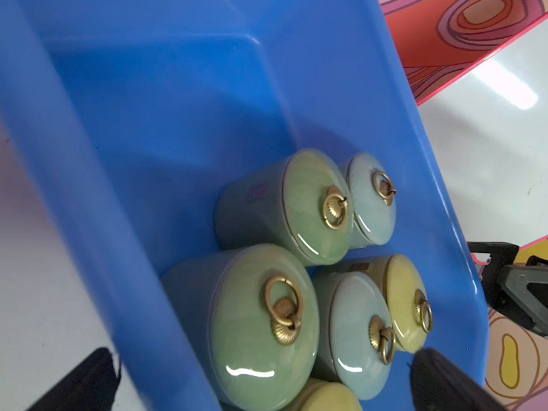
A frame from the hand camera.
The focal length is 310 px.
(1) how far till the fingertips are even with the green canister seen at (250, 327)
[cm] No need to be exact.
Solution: 4 cm
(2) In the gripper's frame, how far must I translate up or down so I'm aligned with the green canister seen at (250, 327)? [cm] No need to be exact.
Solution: 3 cm down
